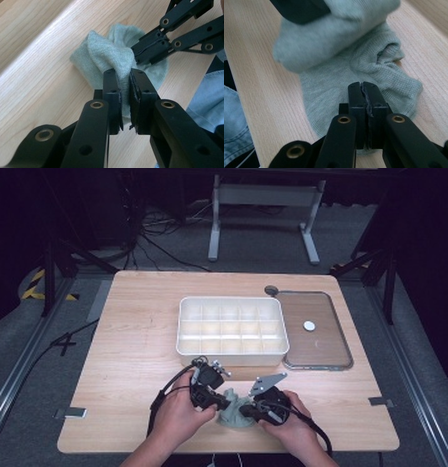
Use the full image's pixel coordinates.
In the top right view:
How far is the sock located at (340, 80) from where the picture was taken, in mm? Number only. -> 106
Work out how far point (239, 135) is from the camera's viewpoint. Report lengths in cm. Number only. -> 24.1
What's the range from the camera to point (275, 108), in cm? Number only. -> 12.7
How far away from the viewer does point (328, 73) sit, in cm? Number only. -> 10.8
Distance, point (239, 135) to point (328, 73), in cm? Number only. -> 21.2
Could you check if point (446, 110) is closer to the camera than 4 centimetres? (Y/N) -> N
